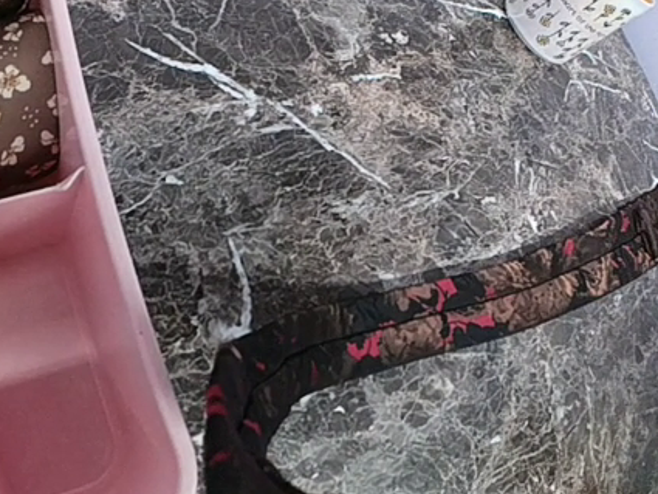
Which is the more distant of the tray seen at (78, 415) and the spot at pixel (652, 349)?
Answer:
The spot at pixel (652, 349).
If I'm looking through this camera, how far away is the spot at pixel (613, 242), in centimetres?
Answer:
About 42.4 centimetres.
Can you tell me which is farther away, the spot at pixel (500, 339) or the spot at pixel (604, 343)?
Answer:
The spot at pixel (604, 343).
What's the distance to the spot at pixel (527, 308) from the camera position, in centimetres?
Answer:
About 34.5 centimetres.
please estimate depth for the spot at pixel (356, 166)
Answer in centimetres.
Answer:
About 30.7 centimetres.
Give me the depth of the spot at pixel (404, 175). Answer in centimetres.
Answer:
About 32.4 centimetres.
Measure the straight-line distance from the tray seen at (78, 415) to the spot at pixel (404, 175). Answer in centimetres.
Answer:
About 22.8 centimetres.
